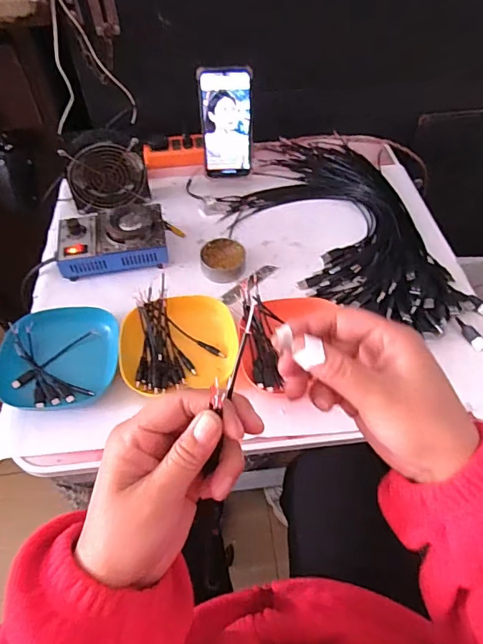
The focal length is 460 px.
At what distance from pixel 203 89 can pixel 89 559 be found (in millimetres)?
626

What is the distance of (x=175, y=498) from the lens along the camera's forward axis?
0.255 m

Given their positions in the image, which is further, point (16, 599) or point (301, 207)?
point (301, 207)

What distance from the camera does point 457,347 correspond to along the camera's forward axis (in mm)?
572

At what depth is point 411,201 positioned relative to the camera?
732 mm

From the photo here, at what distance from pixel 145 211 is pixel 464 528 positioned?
0.545m

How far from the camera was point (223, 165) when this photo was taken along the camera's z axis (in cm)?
74.5

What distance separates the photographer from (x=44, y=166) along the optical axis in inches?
32.57

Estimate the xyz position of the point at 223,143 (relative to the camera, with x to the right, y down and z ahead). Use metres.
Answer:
(-0.028, -0.282, 0.725)

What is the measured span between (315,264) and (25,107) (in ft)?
1.792

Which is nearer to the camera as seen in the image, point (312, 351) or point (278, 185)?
point (312, 351)

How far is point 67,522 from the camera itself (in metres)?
0.287

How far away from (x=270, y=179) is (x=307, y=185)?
0.063 metres

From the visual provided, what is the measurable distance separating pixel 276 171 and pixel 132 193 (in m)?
0.243

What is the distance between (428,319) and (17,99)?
718 millimetres

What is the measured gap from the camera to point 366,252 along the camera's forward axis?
65.7 centimetres

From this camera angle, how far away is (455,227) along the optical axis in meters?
1.061

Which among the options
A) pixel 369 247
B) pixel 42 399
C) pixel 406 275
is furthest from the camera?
pixel 369 247

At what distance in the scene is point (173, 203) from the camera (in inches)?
29.49

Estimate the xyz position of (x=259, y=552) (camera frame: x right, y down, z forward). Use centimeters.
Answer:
(3.3, 43.3, 86.2)

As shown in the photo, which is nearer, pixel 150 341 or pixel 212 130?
pixel 150 341

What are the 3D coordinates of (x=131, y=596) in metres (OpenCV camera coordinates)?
(-0.061, 0.151, 0.253)

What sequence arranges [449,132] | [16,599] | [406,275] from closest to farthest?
1. [16,599]
2. [406,275]
3. [449,132]
